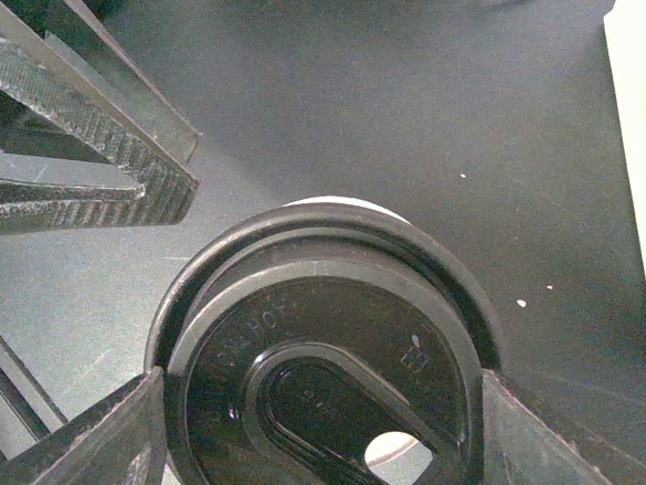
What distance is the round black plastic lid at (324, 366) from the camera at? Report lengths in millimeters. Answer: 91
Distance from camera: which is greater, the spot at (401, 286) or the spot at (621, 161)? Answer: spot at (621, 161)
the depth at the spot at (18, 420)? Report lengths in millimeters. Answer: 256
